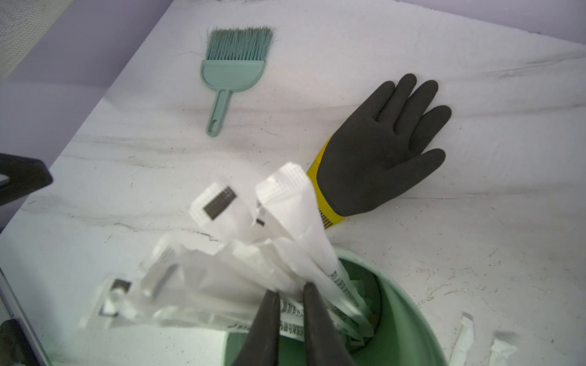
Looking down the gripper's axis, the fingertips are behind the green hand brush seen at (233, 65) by 332 mm.
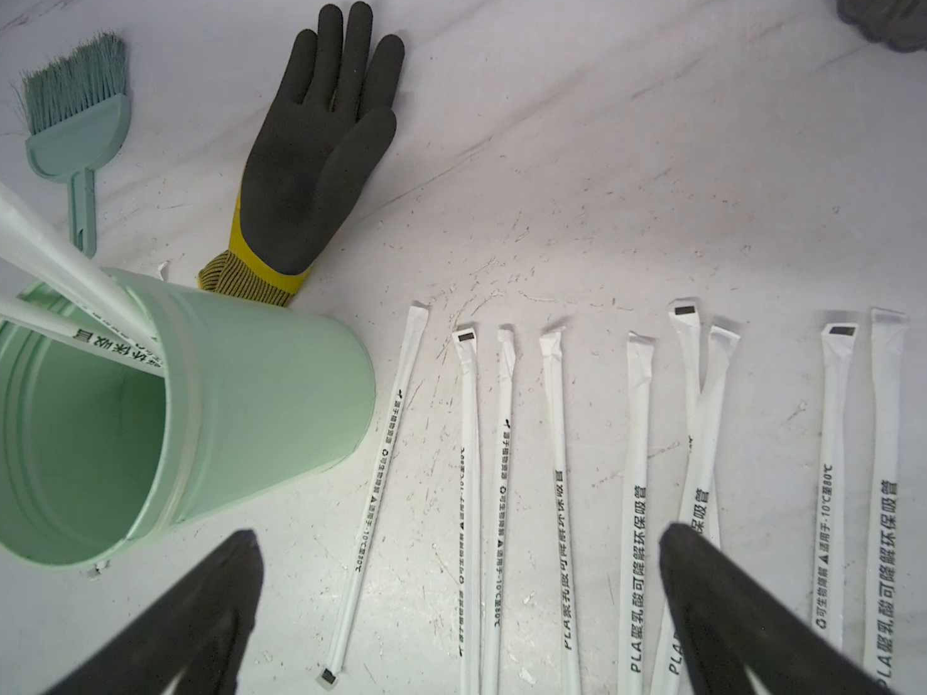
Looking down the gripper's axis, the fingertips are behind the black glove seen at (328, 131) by 262 mm.
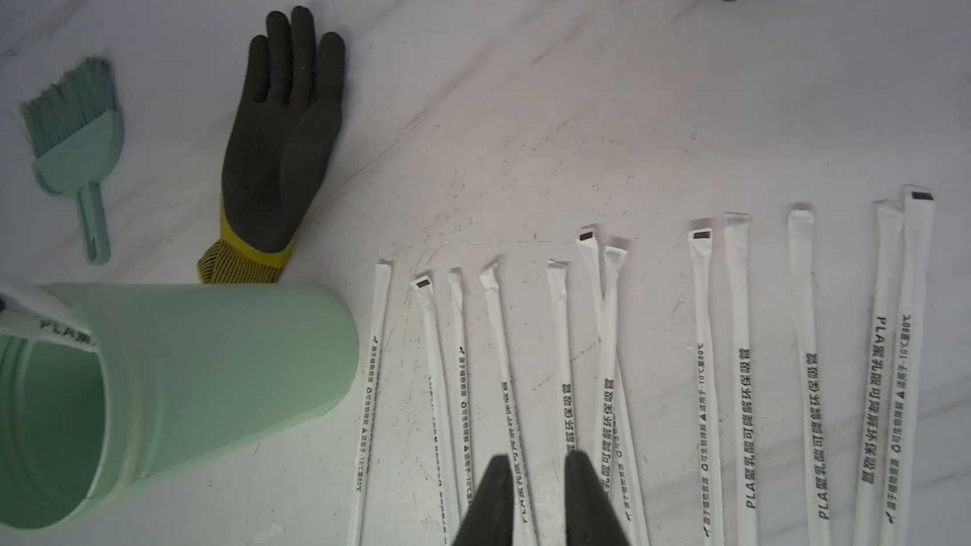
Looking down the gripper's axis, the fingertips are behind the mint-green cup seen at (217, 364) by 98 mm.
